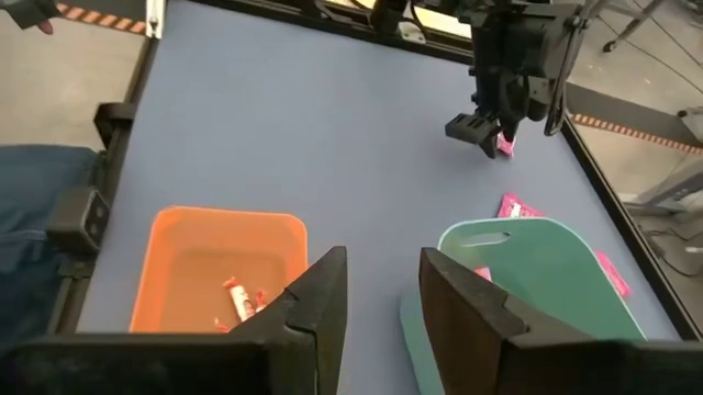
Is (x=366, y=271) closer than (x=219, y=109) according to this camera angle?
Yes

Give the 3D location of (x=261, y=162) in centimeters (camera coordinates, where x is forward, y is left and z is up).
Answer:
(43.3, 11.3, 4.3)

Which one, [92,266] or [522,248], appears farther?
[522,248]

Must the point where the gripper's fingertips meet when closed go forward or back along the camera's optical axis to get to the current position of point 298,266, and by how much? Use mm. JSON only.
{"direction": "forward", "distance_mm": 220}

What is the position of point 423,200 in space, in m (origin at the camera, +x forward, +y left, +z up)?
(0.484, -0.094, -0.002)

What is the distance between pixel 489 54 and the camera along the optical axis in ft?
1.449

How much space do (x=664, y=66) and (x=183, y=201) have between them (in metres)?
4.972

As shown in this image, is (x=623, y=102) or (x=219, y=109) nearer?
(x=219, y=109)

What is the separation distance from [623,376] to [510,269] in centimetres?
40.7

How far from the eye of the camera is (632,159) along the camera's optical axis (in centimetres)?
249.6

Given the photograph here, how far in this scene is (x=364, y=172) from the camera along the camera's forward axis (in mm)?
477

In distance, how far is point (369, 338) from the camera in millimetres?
356

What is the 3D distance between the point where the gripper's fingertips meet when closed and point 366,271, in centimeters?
29.5

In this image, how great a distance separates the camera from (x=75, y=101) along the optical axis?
1.342m

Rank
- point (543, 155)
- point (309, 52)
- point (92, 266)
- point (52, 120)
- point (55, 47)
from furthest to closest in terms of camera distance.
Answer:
point (55, 47) > point (52, 120) > point (543, 155) > point (309, 52) > point (92, 266)

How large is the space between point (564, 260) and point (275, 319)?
0.388 m

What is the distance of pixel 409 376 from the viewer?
34.7 centimetres

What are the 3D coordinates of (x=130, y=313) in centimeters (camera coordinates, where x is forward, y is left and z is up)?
(30.1, 19.3, -9.9)

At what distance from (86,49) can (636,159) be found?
3.340 m

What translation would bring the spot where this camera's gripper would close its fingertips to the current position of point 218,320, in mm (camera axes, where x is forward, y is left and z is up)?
(209, 134, -92)

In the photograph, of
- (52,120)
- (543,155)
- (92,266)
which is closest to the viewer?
(92,266)

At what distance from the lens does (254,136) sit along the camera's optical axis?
1.481 feet

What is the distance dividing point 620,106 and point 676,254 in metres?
1.417

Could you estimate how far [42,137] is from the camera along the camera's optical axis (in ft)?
4.022

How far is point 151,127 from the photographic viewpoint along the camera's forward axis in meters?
0.409

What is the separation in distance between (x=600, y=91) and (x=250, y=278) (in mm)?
3465

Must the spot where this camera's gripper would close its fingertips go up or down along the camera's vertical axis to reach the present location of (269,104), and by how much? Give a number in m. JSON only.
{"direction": "up", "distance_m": 0.148}
